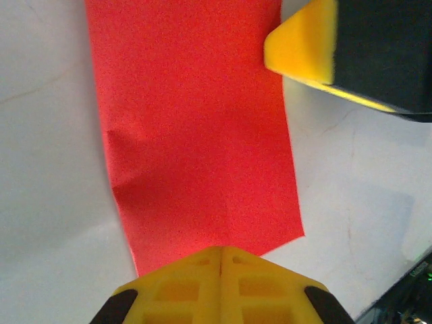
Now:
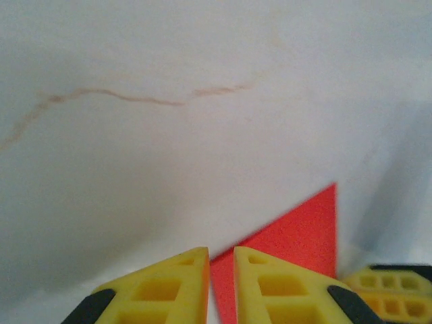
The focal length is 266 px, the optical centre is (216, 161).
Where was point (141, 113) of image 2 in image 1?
out of view
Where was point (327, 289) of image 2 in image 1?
on the gripper
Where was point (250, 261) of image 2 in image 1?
on the gripper
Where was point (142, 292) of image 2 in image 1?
on the gripper
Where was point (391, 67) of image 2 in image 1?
out of view
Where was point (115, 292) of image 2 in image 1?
on the gripper
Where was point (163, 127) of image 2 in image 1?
out of view
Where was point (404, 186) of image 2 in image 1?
out of view
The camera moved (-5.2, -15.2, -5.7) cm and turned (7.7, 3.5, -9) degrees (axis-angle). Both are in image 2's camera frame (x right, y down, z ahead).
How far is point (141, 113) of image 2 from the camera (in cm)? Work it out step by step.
In image 1: out of view, so can't triangulate
Estimated depth: about 8.7 cm
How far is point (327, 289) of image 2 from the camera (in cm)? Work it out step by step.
In image 1: it moves with the camera, so can't triangulate
Estimated depth: about 6.2 cm
